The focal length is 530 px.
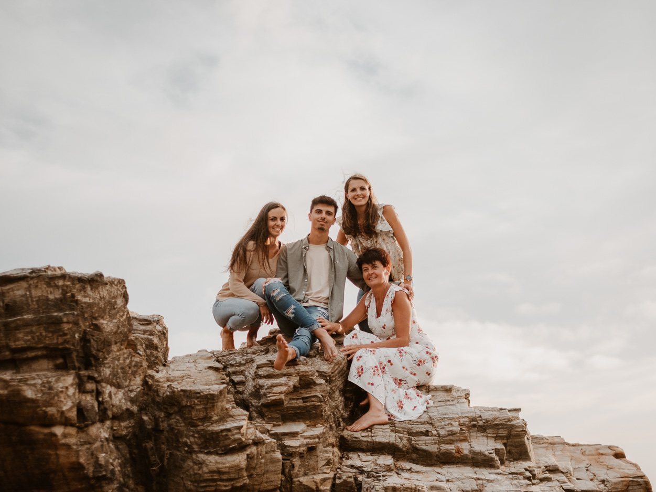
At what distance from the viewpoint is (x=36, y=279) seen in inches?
244

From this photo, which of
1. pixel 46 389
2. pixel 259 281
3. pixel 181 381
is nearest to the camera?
pixel 46 389

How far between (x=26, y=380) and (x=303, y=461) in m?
3.42

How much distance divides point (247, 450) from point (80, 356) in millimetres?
2255

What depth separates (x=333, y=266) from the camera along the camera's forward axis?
350 inches

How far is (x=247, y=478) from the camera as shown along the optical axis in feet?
20.9

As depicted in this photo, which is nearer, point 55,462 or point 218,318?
point 55,462

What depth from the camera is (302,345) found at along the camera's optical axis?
7.74 meters

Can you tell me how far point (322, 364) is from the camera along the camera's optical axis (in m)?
7.84

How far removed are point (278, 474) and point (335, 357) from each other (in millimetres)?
1899

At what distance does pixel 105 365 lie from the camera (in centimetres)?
641

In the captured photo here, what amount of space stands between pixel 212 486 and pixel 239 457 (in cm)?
43

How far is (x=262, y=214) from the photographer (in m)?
9.17

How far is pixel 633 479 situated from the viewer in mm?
7910

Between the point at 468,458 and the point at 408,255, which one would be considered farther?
the point at 408,255

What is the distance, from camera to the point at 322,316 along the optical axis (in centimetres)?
845

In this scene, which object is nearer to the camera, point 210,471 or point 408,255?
point 210,471

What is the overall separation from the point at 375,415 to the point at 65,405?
414 cm

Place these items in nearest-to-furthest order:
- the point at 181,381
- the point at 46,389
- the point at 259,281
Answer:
1. the point at 46,389
2. the point at 181,381
3. the point at 259,281

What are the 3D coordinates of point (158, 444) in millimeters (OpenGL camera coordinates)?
(-2083, -2449, -6576)

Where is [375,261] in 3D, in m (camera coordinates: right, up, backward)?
(0.75, -0.25, -8.35)

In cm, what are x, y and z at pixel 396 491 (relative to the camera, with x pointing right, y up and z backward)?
(87, -309, -660)

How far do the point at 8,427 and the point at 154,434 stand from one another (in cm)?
157
